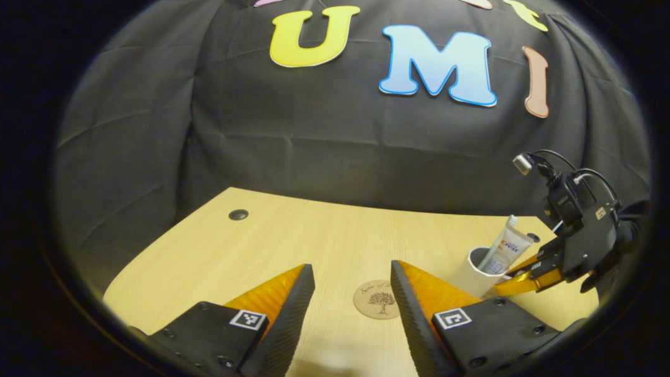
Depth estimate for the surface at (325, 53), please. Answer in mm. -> Maybe 550 millimetres.
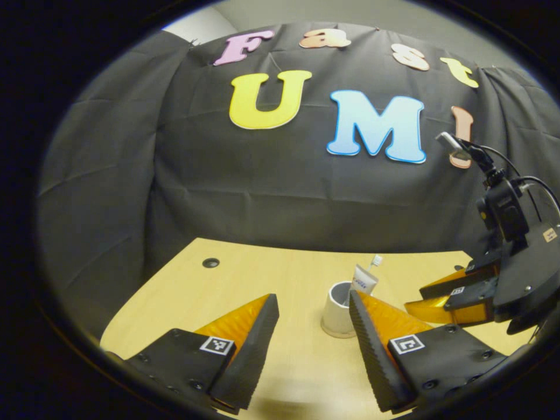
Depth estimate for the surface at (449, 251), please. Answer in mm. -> Maybe 645 millimetres.
